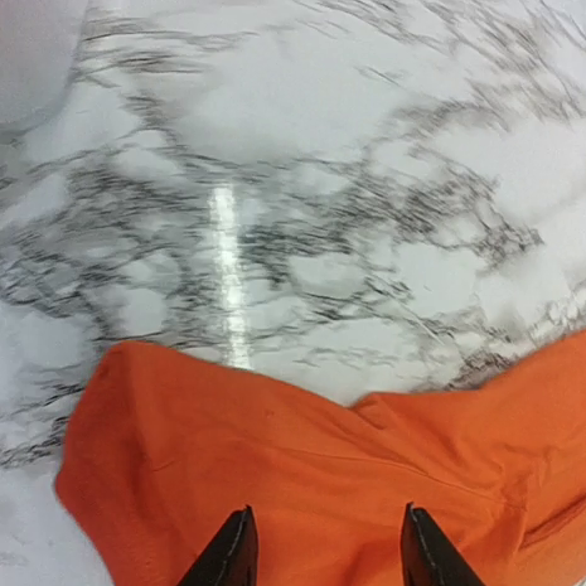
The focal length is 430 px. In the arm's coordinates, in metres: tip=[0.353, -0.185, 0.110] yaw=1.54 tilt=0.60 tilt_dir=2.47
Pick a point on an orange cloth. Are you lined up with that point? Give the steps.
Orange cloth: at (540, 469)
Going straight down, the gripper lands at: (252, 441)
Offset right in the image ≈ 0.190 m
Offset up in the image ≈ -0.051 m
Image right, in the arm's axes = (cos(yaw), sin(yaw)) = (cos(1.54), sin(1.54)) = (0.031, 1.000)
Image up, in the arm's axes = (-sin(yaw), cos(yaw)) = (-1.000, 0.031)
Move = offset right × image right + offset up × image up = 0.190 × (0.031, 1.000) + (-0.051) × (-1.000, 0.031) = (0.057, 0.188) m
Target = tip + move = (0.353, -0.185) + (0.057, 0.188) = (0.410, 0.003) m
Length of the move = √(0.057² + 0.188²) = 0.196 m
Lined up (within 0.02 m)? 0.196 ≥ 0.02, so no
